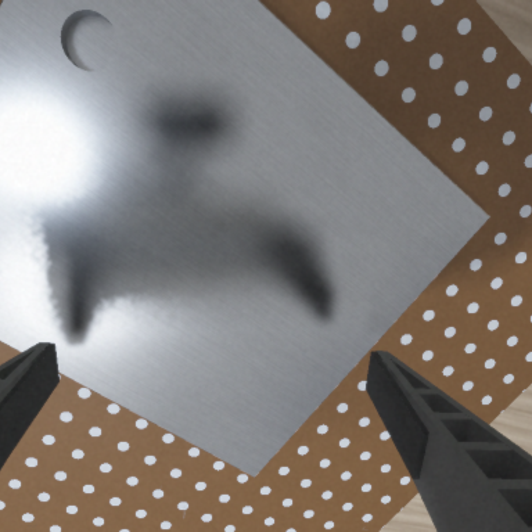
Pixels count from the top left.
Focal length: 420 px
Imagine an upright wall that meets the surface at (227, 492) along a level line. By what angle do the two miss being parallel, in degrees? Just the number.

90

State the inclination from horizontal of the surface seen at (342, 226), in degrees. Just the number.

0

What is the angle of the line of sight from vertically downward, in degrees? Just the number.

21

